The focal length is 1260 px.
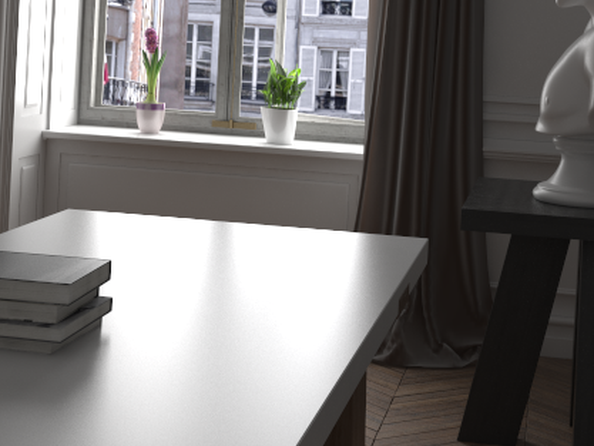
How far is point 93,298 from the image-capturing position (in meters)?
2.05

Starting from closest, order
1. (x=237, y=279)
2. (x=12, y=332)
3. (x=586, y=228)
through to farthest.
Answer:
1. (x=12, y=332)
2. (x=237, y=279)
3. (x=586, y=228)

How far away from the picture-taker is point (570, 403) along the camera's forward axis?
13.5ft

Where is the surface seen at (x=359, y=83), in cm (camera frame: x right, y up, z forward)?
(43, 94, 853)

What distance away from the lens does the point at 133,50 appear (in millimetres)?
8643

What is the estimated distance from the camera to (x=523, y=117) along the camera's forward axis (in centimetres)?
484

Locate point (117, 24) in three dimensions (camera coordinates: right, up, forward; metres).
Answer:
(-1.24, 1.36, 8.62)

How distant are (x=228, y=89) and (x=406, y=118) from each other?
3.98 ft

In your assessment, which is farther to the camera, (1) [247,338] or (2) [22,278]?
(1) [247,338]

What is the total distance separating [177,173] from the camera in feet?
18.2

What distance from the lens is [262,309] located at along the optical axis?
2.23 m

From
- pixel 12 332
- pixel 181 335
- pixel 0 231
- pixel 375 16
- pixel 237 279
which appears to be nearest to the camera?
pixel 12 332

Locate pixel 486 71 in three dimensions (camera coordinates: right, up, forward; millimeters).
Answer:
(736, 581, 4848)

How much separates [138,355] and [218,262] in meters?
0.71

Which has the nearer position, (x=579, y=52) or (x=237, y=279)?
(x=237, y=279)

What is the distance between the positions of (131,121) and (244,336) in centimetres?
394

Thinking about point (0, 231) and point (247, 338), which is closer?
point (247, 338)

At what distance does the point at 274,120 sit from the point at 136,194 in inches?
27.3

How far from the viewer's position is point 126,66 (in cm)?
866

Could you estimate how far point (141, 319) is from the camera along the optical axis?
212cm

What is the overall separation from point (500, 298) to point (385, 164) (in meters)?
1.14

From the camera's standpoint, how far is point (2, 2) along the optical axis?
516 centimetres

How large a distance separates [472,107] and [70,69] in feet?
6.56
